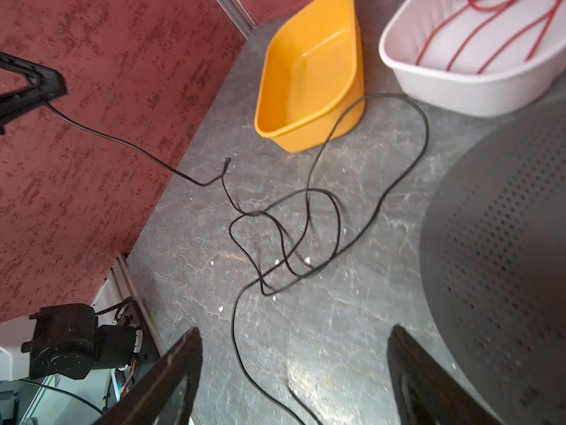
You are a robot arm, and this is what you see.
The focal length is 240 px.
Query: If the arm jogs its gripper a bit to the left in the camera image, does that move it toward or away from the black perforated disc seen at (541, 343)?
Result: Away from.
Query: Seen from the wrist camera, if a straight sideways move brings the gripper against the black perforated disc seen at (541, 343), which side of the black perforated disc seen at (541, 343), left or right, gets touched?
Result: Left.
